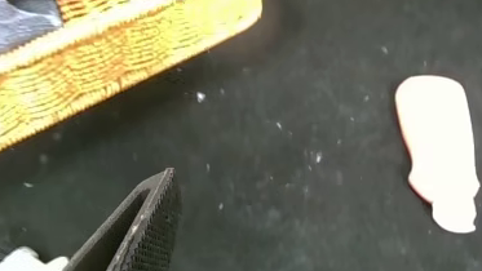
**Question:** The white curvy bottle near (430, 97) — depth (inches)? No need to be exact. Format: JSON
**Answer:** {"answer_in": 12}

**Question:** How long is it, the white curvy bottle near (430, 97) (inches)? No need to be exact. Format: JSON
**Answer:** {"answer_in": 5}

